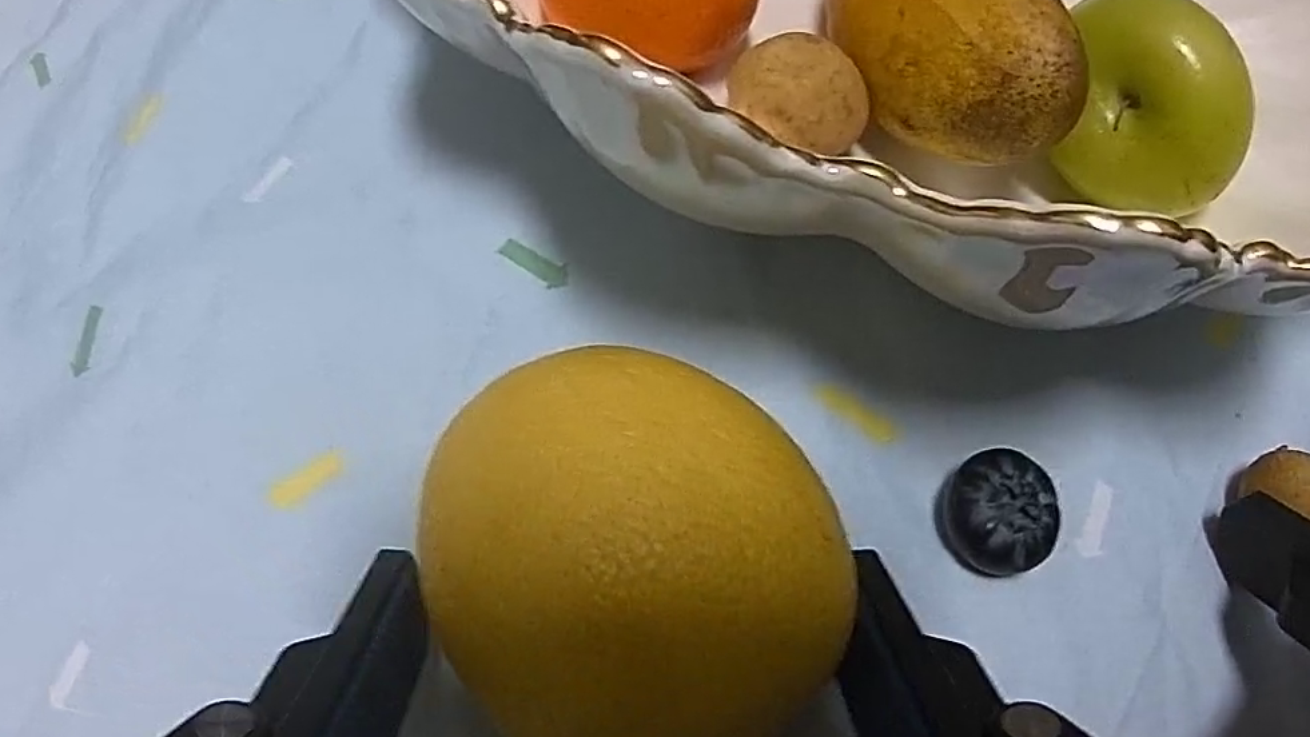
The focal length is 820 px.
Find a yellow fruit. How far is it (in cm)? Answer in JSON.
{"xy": [637, 578], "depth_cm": 8.5}
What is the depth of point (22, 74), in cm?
19.1
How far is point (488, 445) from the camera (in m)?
0.096
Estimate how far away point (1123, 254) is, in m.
0.080
